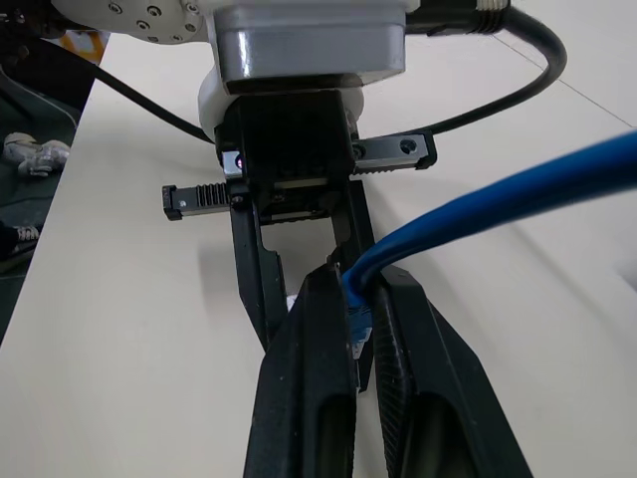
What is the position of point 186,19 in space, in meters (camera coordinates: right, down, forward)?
(-0.055, -0.096, 0.168)

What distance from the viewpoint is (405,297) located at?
74 mm

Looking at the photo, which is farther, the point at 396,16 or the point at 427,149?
the point at 427,149

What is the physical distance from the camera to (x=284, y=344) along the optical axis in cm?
7.0

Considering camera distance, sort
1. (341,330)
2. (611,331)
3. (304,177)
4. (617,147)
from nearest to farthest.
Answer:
(617,147) < (341,330) < (304,177) < (611,331)

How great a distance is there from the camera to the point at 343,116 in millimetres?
132

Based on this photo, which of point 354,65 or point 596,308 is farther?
point 596,308

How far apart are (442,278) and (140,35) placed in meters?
0.180

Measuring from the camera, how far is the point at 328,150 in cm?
13.0

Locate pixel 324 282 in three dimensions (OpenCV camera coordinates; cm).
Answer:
(0.2, 0.9, 8.0)

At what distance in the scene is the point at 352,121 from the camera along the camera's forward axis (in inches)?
6.08

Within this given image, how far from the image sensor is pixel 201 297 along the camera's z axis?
0.572 feet

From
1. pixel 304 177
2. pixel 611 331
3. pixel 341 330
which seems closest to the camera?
pixel 341 330

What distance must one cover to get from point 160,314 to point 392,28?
0.143m

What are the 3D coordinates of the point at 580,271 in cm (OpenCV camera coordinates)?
(13.1, 1.5, 19.1)

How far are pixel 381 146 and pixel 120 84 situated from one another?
170 millimetres

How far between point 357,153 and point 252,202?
0.043 metres

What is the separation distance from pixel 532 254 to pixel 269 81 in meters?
0.168

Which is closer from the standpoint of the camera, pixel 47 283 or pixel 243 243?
pixel 243 243

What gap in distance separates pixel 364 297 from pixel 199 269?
0.117m

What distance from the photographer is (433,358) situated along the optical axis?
6.4cm

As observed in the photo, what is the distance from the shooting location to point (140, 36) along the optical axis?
0.180 m

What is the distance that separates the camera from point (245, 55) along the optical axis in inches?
3.20
